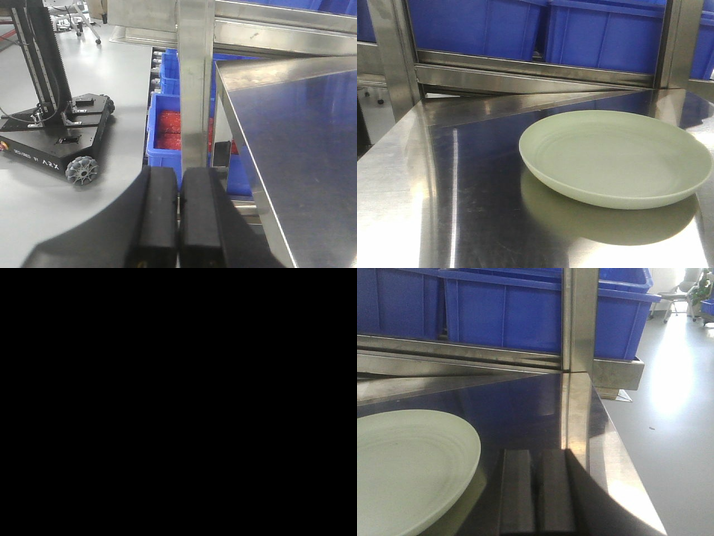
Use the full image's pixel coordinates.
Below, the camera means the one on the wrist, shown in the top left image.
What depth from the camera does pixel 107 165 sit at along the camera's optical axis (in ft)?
4.219

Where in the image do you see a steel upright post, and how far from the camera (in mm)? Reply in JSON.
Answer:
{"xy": [195, 83], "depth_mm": 533}

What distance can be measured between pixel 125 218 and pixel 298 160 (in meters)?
0.268

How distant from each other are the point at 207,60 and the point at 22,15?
2.993 ft

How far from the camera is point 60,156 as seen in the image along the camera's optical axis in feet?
4.088

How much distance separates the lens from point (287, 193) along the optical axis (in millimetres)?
258

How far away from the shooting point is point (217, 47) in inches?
20.63

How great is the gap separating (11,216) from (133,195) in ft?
4.089

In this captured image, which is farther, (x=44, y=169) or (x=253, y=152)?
(x=44, y=169)

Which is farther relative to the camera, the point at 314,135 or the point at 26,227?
the point at 26,227

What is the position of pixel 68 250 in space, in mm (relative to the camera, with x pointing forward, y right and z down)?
(60, -22, 28)

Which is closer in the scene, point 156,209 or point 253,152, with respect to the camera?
point 156,209

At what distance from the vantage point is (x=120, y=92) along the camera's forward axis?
2.236 m

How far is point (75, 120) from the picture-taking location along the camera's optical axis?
1.421m

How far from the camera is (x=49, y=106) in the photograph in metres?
1.337

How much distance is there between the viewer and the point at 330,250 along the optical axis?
0.207 m

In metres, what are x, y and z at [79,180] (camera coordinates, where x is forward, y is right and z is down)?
(1.277, -0.419, 0.272)
